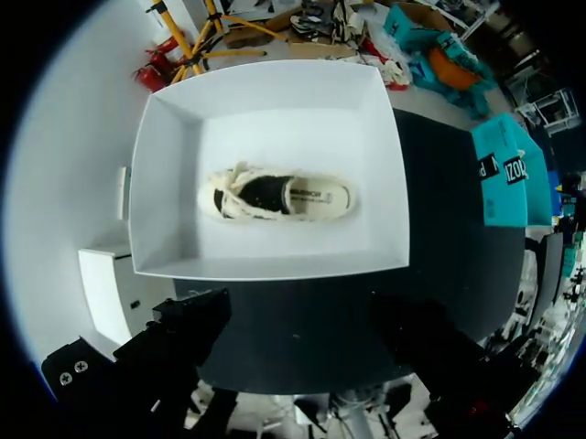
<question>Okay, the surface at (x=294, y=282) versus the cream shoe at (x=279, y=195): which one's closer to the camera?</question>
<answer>cream shoe at (x=279, y=195)</answer>
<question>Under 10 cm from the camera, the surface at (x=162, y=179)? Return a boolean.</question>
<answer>False</answer>
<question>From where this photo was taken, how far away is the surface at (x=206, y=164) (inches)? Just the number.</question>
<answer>13.5</answer>
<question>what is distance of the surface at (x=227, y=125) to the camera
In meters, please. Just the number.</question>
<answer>0.341</answer>
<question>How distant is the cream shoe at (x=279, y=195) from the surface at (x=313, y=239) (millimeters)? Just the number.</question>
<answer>110</answer>
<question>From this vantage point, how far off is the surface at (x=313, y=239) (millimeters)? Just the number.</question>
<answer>344</answer>
